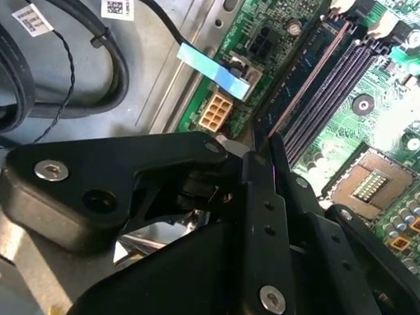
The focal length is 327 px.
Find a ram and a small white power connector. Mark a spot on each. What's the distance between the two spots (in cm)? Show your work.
Ram: pixel (310, 77), depth ~ 14.4 cm
Small white power connector: pixel (216, 111), depth ~ 16.3 cm
Offset across the image ~ 4.5 cm
Depth offset = 16.3 - 14.4 = 1.9 cm
Distance = sqrt(offset across the image**2 + depth offset**2) = sqrt(4.5**2 + 1.9**2) = 4.9 cm
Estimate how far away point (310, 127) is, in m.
0.174
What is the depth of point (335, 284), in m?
0.073
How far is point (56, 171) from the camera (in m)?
0.070
